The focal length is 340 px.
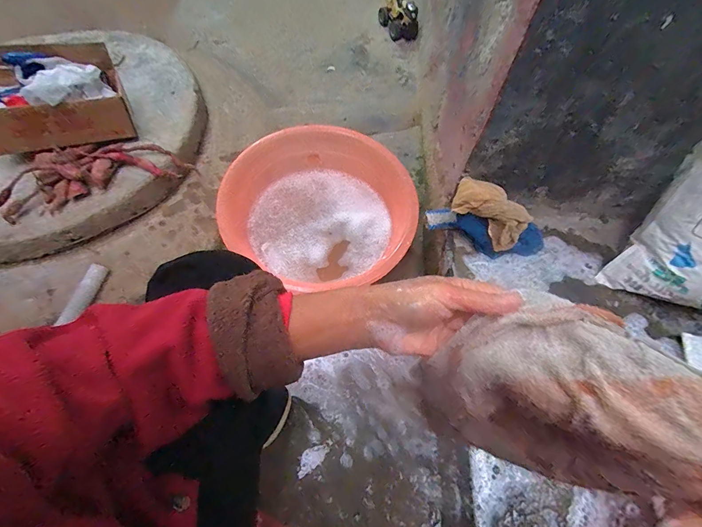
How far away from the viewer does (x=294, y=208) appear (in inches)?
35.22

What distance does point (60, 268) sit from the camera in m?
0.755

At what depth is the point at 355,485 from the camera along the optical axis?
64.4cm

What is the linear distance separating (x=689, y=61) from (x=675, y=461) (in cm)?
58.4

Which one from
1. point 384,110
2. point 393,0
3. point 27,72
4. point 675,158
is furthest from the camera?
point 393,0

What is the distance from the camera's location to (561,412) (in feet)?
0.806

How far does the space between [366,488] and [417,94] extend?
113.3cm

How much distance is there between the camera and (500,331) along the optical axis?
273 mm

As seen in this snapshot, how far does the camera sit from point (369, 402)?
71.7 centimetres

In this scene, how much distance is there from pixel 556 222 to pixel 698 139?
0.864 ft

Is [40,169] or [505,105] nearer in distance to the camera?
[505,105]

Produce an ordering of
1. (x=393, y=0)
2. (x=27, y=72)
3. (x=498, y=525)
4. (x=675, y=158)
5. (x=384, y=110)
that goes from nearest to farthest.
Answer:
(x=498, y=525), (x=675, y=158), (x=27, y=72), (x=384, y=110), (x=393, y=0)

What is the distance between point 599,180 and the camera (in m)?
0.710

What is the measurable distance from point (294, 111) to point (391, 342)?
1.013 metres

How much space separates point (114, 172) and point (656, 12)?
0.988m

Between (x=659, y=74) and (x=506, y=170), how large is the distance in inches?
9.84

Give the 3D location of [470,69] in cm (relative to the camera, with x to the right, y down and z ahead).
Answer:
(25.2, -40.8, 72.2)

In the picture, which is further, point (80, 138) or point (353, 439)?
point (80, 138)

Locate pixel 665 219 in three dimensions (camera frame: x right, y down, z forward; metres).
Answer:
(0.593, -0.083, 0.645)

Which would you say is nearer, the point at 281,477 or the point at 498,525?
the point at 498,525

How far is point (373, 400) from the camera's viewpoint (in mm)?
718

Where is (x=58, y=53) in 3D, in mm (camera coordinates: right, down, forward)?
(-618, -445, 725)

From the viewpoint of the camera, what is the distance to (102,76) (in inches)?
29.17
